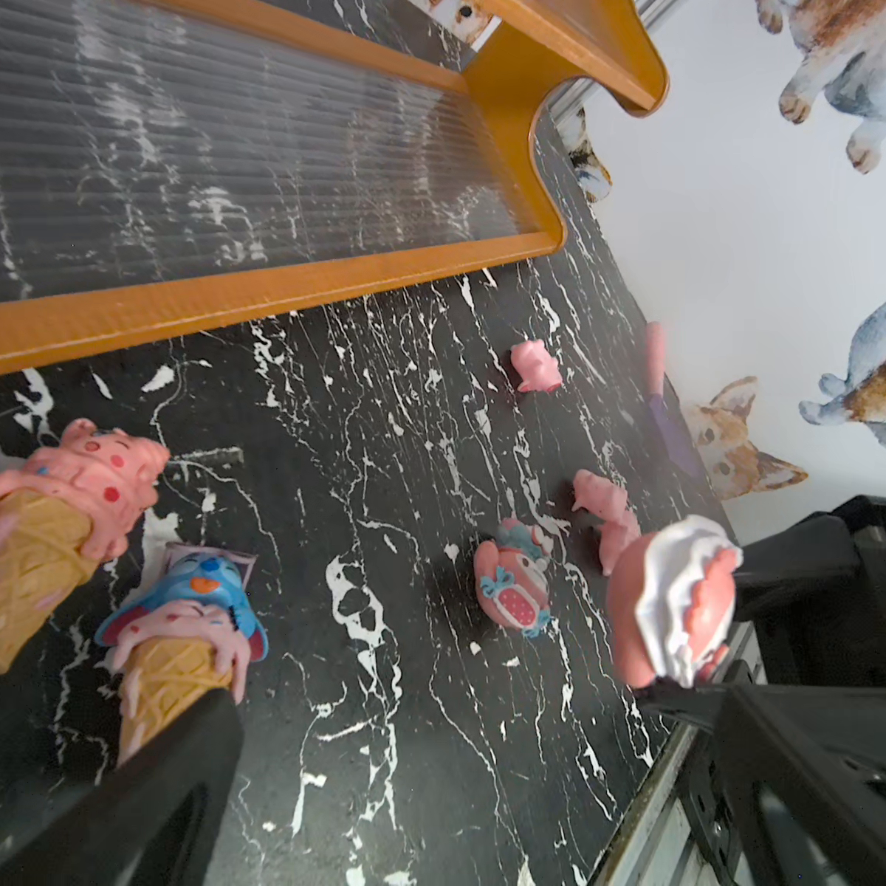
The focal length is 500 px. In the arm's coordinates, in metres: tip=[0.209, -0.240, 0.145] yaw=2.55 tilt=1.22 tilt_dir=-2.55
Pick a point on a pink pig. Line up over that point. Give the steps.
Pink pig: at (100, 472)
Spot straight below the gripper: (208, 747)
Error right in the image ≈ -0.063 m
Error up in the image ≈ 0.066 m
Image right, in the arm's axes = (cos(yaw), sin(yaw)) = (cos(2.55), sin(2.55)) = (-0.830, 0.558)
Image up, in the arm's axes = (-sin(yaw), cos(yaw)) = (-0.558, -0.830)
Move = error right * image right + error up * image up = -0.063 * (-0.830, 0.558) + 0.066 * (-0.558, -0.830) = (0.015, -0.090) m
Goal = tip + move = (0.209, -0.240) + (0.015, -0.090) = (0.224, -0.330) m
Distance to move = sqrt(0.015^2 + (-0.090)^2) = 0.091 m
Lined up already (within 0.02 m)? 0.091 >= 0.02, so no
